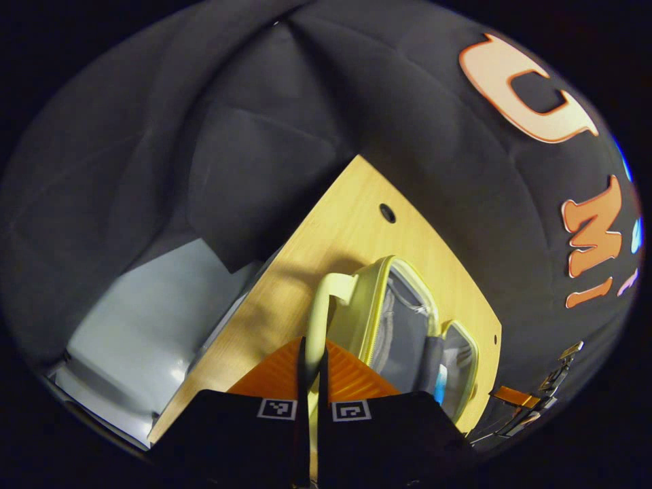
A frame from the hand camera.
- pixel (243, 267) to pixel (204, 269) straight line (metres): 0.213
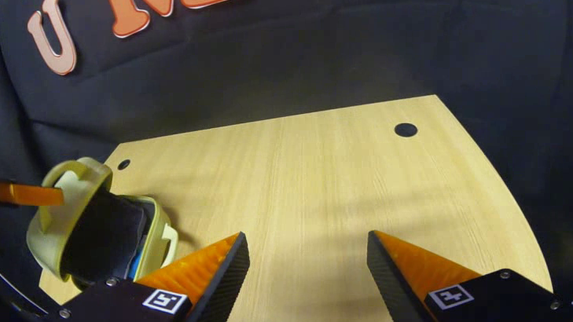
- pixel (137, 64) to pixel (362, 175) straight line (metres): 0.620
